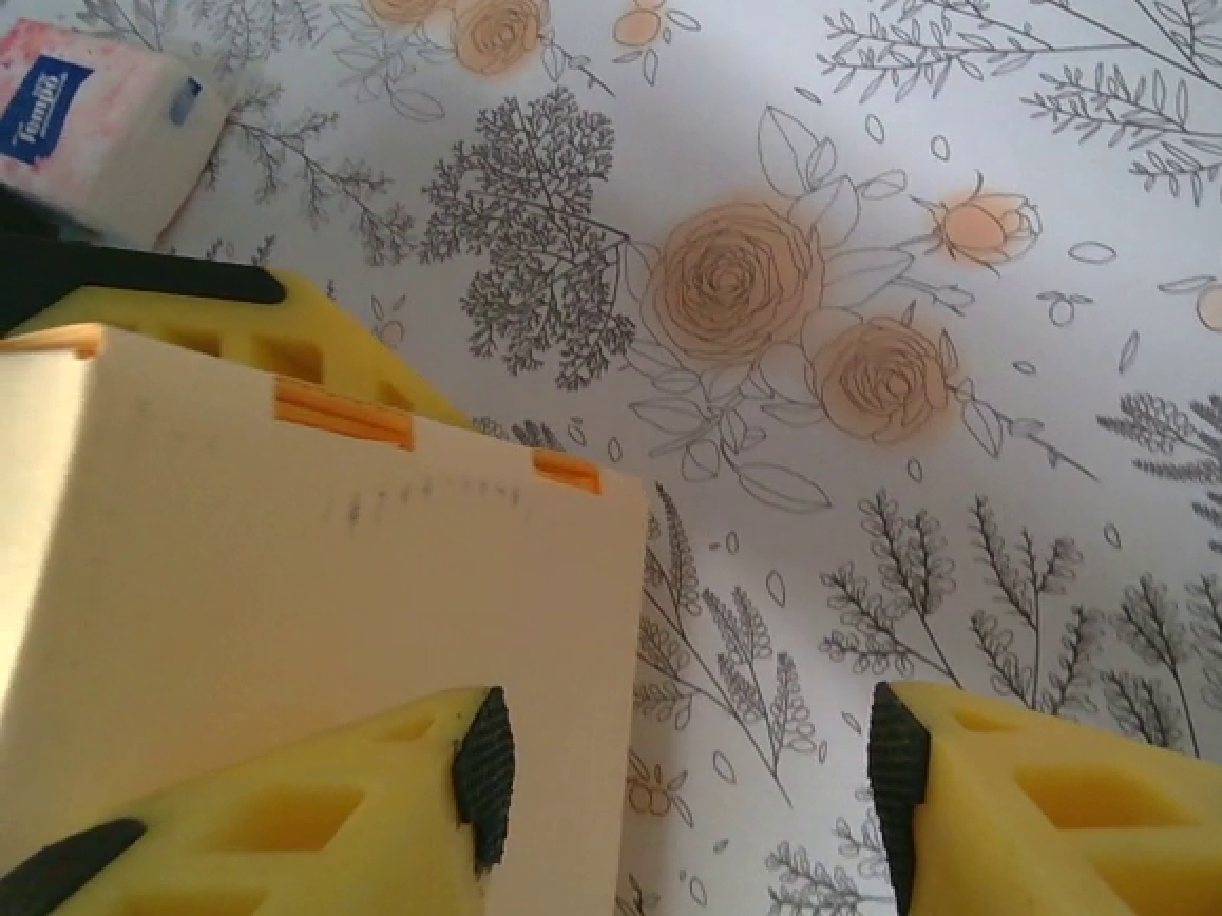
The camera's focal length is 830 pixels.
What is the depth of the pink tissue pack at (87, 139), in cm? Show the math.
True size ≈ 5.2 cm
Endpoints: (57, 210), (128, 45)
Size in the image = sqrt((128 - 57)^2 + (210 - 45)^2) = 180 px
Distance from the camera = focal length * true size / size in the image = 830 * 5.2 / 180 = 24.0 cm
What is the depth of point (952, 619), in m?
0.16
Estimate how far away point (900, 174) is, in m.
0.18
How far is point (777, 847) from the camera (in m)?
0.16
